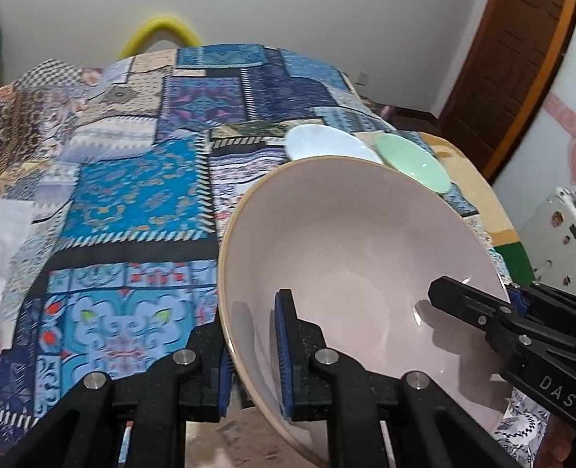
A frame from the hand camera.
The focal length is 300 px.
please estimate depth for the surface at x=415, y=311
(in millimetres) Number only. 163
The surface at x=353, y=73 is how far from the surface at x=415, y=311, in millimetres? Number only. 1942
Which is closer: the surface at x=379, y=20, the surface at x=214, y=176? surface at x=214, y=176
